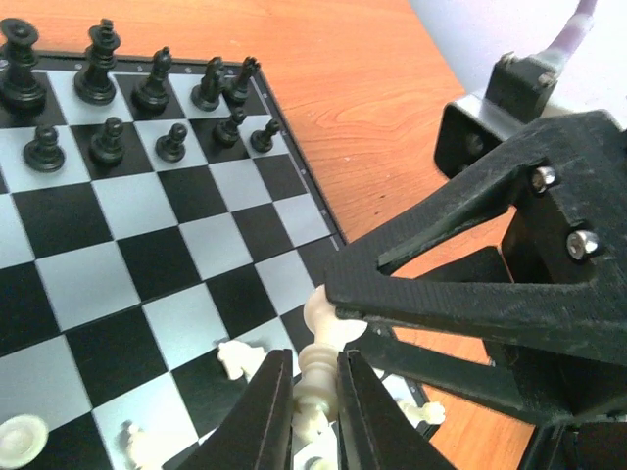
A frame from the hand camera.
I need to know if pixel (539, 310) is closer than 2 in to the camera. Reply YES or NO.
NO.
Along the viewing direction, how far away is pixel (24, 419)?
5.3 in.
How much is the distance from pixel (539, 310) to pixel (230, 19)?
12.7 in.
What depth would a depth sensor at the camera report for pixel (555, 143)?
4.0 in.
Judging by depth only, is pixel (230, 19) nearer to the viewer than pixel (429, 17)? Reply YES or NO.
YES.
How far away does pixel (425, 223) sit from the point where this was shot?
4.2 in.
